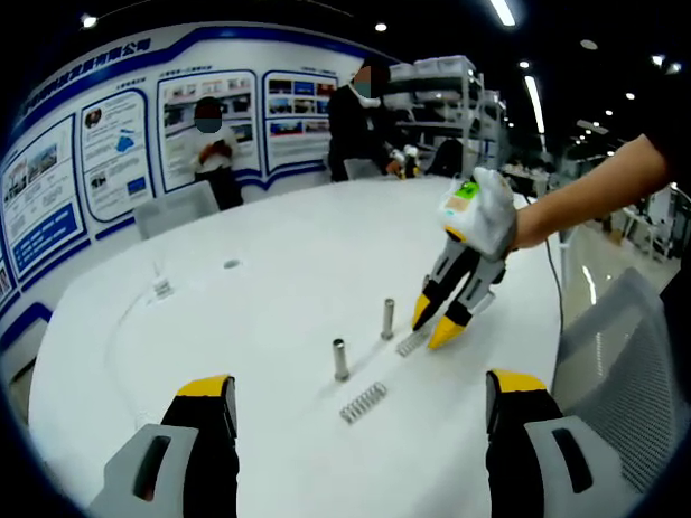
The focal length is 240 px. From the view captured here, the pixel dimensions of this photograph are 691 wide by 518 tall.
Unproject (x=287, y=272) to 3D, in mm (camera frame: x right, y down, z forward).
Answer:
(-114, 26, 455)

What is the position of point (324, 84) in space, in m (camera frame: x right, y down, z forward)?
(-0.264, -1.976, 2.145)

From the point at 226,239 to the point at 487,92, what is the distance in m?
3.76

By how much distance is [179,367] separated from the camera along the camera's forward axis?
0.785 feet

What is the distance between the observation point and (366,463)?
15.1cm

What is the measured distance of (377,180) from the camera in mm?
1419

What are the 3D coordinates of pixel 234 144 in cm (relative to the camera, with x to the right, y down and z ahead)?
(-92.9, -95.3, 165.8)

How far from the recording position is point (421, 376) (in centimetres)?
23.4

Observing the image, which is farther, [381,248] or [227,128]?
[227,128]

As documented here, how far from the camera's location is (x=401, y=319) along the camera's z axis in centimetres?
32.3

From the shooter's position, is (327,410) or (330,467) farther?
(327,410)

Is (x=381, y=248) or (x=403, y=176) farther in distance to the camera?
(x=403, y=176)

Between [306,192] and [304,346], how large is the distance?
3.209 feet

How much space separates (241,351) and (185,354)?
9.3 cm

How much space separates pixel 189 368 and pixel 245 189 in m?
2.15

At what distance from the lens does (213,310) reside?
351 mm

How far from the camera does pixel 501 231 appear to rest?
189mm

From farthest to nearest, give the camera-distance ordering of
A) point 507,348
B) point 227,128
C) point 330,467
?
point 227,128 > point 507,348 > point 330,467

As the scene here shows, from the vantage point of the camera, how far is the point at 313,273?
0.45 meters

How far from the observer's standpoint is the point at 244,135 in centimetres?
185.9

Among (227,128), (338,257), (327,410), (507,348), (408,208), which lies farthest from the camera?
(227,128)

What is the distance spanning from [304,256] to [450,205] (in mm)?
359

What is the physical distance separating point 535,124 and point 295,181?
4346 millimetres
